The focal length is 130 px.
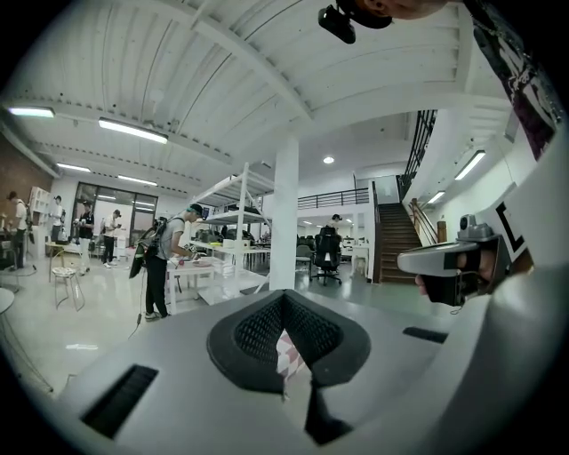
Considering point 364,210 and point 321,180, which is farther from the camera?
point 321,180

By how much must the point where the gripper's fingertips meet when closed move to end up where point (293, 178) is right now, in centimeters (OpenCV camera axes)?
(14.4, -67.7, 160.2)

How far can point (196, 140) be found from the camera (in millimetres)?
2055

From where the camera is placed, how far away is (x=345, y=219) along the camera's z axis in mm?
6498

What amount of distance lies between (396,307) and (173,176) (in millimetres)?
5828

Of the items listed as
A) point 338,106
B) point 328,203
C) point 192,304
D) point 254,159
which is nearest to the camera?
point 338,106

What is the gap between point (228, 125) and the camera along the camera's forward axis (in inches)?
70.67

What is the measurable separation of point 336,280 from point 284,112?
3303mm

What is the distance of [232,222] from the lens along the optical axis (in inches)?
93.36

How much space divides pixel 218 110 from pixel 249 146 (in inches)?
35.84

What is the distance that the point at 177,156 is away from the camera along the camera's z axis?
8.191ft

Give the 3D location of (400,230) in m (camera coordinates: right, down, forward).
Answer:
(3.793, 0.174, 3.488)

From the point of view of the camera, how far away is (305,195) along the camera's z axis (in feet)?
25.153

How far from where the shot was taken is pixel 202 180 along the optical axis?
3.801 metres

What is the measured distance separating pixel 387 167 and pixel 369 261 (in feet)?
18.361

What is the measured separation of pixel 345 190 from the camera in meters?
6.478

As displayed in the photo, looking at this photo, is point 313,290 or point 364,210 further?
point 364,210

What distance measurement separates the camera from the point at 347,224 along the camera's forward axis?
6569 mm

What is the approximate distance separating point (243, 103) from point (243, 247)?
1.898 meters

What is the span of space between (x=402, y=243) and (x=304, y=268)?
2.905 meters

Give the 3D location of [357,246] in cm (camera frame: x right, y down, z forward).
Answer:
(187.9, 53.4, 305.8)

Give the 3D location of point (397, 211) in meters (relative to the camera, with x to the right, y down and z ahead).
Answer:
(4.777, -0.587, 4.530)

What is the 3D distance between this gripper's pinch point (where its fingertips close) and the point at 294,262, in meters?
1.611

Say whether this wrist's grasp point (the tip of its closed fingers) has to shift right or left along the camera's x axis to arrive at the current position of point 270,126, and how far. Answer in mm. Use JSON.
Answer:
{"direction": "left", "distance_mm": 192}

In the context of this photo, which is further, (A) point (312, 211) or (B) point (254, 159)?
(A) point (312, 211)

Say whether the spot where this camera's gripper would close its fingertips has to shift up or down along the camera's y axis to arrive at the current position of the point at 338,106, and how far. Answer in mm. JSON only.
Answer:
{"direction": "up", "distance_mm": 1551}

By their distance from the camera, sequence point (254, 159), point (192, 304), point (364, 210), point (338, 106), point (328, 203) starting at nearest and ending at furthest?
point (338, 106) → point (192, 304) → point (254, 159) → point (364, 210) → point (328, 203)
